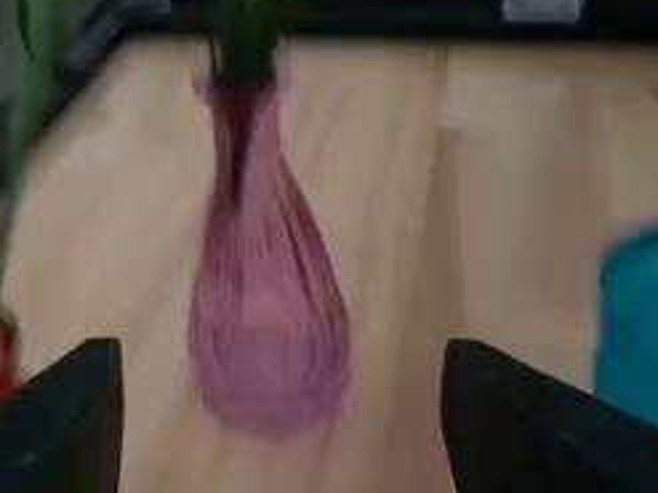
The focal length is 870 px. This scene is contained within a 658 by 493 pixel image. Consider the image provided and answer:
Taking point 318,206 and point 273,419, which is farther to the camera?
point 318,206

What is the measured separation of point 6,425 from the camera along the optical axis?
0.076 m

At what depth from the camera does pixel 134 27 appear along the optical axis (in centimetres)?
65.0

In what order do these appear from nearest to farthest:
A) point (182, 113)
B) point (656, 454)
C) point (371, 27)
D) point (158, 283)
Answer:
point (656, 454), point (158, 283), point (182, 113), point (371, 27)

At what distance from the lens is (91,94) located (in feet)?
1.924

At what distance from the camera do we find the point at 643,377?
0.301m

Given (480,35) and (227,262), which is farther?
(480,35)

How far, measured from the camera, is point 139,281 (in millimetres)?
426

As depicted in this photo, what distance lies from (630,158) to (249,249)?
0.265 m

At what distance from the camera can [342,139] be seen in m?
0.526

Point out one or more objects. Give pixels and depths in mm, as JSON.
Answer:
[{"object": "pink vase", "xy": [267, 291], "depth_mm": 329}]

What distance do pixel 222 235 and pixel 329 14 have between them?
355mm

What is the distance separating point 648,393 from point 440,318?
0.370ft

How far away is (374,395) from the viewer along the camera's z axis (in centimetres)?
36.3

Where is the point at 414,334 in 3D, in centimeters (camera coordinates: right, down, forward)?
(3.6, 3.9, 39.2)

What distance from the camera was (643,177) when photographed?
0.482 m

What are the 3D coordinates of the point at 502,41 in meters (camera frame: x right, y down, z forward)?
(0.117, -0.142, 0.613)

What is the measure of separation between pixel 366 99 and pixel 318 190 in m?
0.105
